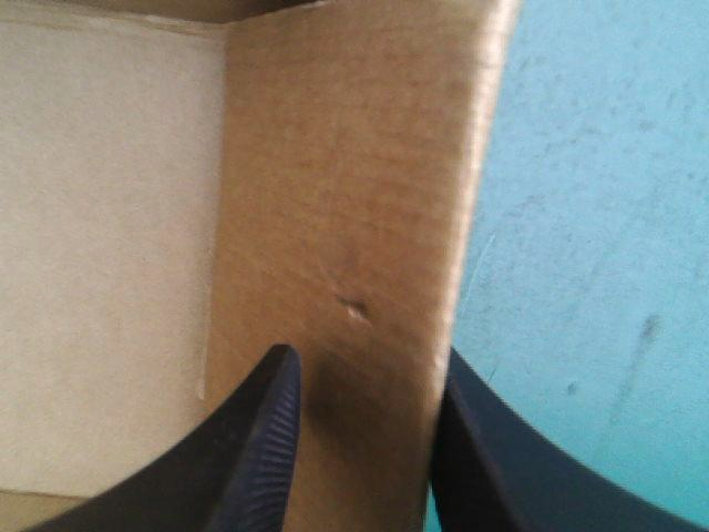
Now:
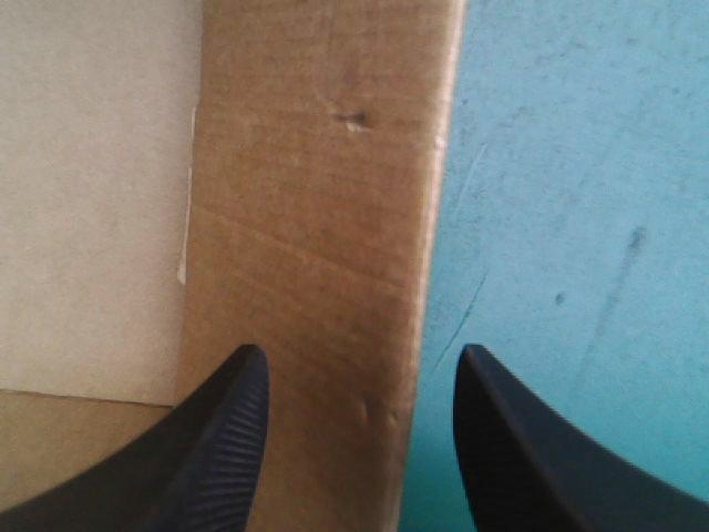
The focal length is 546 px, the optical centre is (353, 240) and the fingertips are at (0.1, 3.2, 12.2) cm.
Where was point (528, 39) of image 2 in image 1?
[538, 126]
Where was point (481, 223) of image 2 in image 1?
[490, 313]
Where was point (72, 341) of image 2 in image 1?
[80, 443]
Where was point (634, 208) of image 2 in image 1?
[647, 296]
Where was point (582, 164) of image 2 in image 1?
[593, 253]
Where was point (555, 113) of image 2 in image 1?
[565, 201]
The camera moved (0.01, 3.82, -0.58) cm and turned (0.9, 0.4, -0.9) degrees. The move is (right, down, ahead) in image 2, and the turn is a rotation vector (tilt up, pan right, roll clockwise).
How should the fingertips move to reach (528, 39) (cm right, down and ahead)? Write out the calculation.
Same point in image 1: (538, 126)
Lens distortion: small
Without the rotation = (538, 126) rotated by (-0.9, -0.4, 0.9) degrees = (535, 138)
Shift in y = 138 - 39 = 99 px
Pixels from centre = 138 - 240 = -102 px
Depth = (focal length * move down - pixels from centre * move ahead) / shift = (546 * 3.82 - (-102) * (-0.58)) / 99 = (2085.72 - 59.16) / 99 = 2026.56 / 99 = 20.5 cm
Right of the camera = (x - centre x) * depth / focal length = (528 - 353) * 20.5 / 546 = 6.6 cm
Down from the camera = (y - centre y) * depth / focal length = (39 - 240) * 20.5 / 546 = -7.5 cm
Offset = (right, down, depth) - fingertips = (6.6, -7.5, 20.5) - (0.1, 3.2, 12.2) = (6.5, -10.7, 8.3) cm
Between the fingers? no
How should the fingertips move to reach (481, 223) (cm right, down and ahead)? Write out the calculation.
Same point in image 1: (490, 313)
Lens distortion: small
Without the rotation = (490, 313) rotated by (-0.9, -0.4, 0.9) degrees = (485, 324)
Shift in y = 324 - 223 = 101 px
Pixels from centre = 324 - 240 = 84 px
Depth = (focal length * move down - pixels from centre * move ahead) / shift = (546 * 3.82 - 84 * (-0.58)) / 101 = (2085.72 - (-48.72)) / 101 = 2134.44 / 101 = 21.1 cm
Right of the camera = (x - centre x) * depth / focal length = (481 - 353) * 21.1 / 546 = 4.9 cm
Down from the camera = (y - centre y) * depth / focal length = (223 - 240) * 21.1 / 546 = -0.7 cm
Offset = (right, down, depth) - fingertips = (4.9, -0.7, 21.1) - (0.1, 3.2, 12.2) = (4.8, -3.9, 8.9) cm
Between the fingers? no
